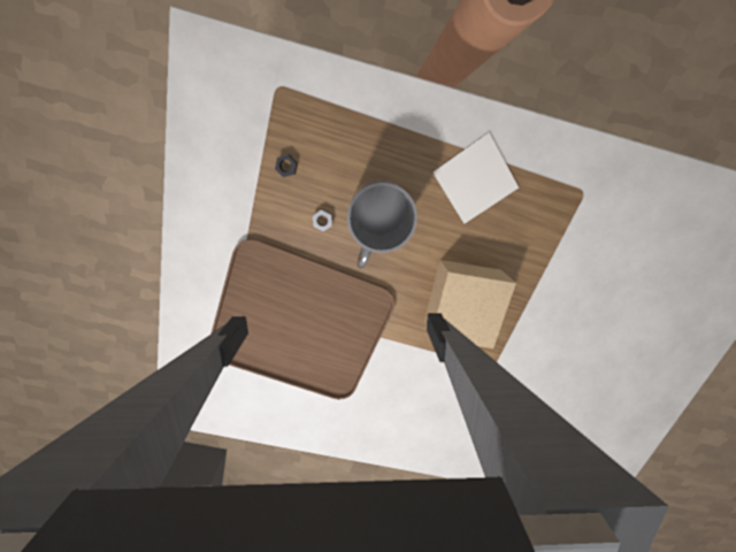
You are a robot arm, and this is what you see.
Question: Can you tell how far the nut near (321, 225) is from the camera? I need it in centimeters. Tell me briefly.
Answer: Close to 45.7 centimeters.

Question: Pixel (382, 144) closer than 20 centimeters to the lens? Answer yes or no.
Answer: no

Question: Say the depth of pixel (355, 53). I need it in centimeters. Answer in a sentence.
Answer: I'd say 90.9 centimeters.

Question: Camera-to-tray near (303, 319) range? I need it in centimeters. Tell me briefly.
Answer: Looks like 51.4 centimeters.

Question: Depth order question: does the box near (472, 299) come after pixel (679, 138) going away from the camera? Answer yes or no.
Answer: no

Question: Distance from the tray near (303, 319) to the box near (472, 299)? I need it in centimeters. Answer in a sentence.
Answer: I'd say 25.8 centimeters.

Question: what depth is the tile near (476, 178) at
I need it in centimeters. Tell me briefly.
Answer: 44.1 centimeters or so.

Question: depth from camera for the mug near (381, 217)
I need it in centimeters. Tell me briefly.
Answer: Approximately 45.9 centimeters.

